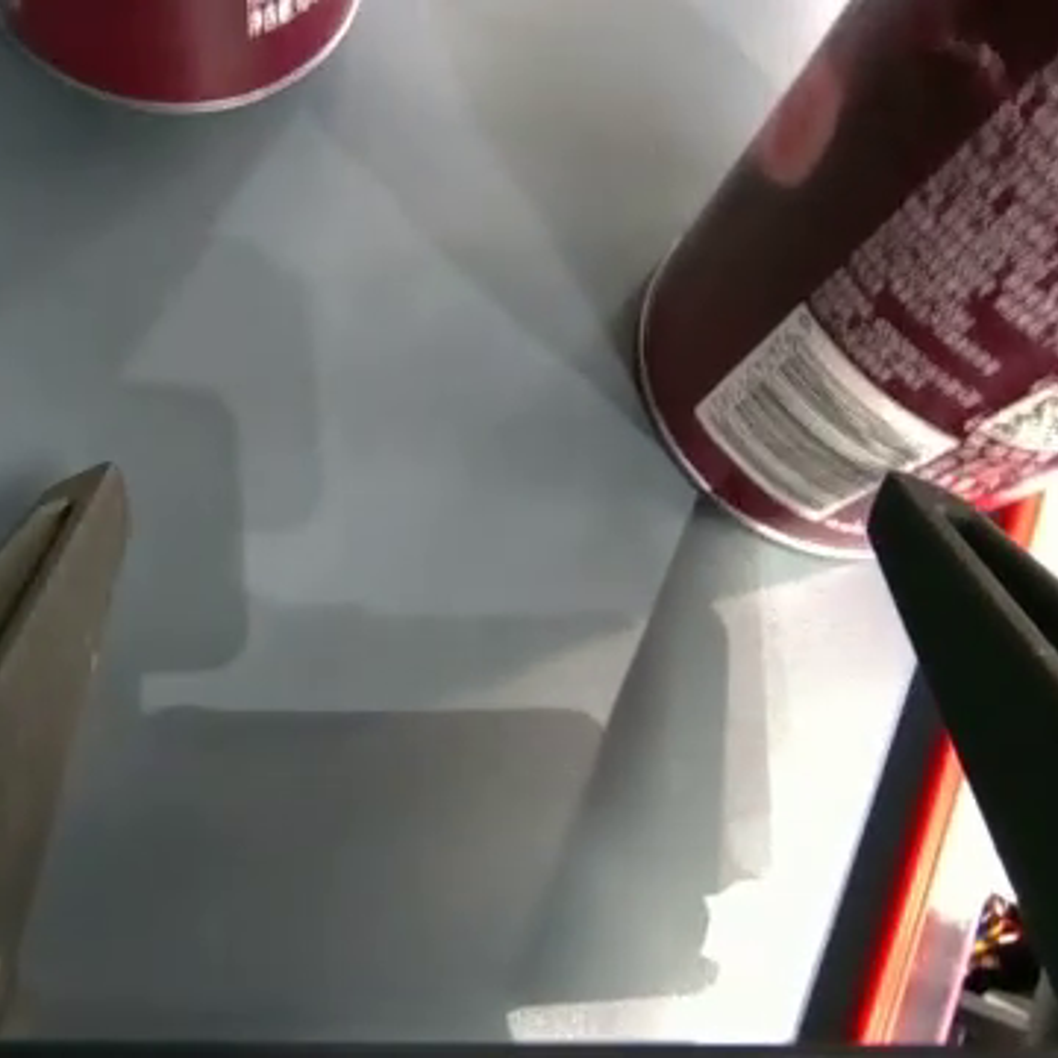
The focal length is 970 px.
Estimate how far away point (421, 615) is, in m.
0.146
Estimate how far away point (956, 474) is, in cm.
12.3
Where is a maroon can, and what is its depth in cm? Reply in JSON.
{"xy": [189, 57], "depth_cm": 15.2}
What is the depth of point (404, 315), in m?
0.159
